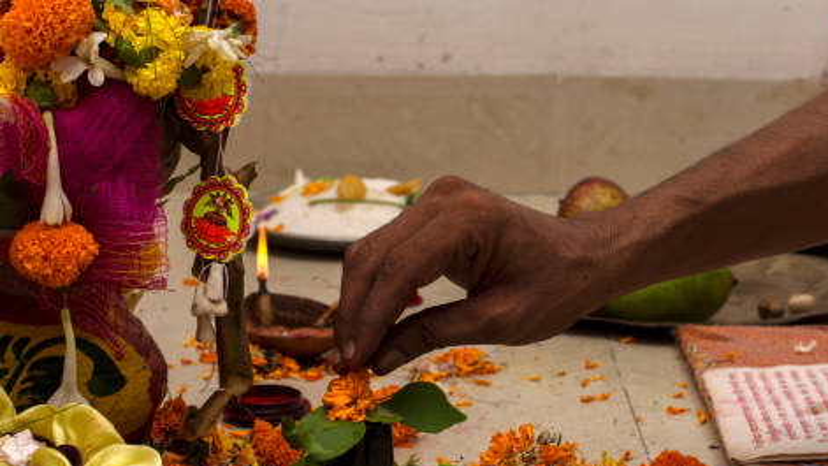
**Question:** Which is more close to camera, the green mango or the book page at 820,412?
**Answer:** The book page.

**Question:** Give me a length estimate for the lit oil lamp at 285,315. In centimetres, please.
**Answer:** ~11 cm.

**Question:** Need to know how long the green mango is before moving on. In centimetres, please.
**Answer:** ~11 cm.

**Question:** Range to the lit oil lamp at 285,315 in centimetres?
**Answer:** ~168 cm.

